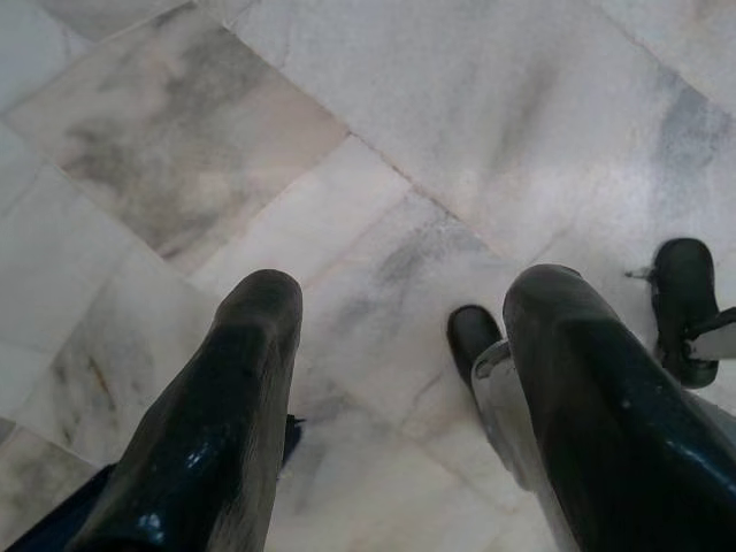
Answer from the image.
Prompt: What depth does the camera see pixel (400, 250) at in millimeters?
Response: 576

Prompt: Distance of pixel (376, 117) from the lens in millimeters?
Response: 571

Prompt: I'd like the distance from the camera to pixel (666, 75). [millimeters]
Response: 548

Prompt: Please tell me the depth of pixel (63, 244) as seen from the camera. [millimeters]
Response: 591

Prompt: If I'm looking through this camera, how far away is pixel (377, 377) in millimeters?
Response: 581

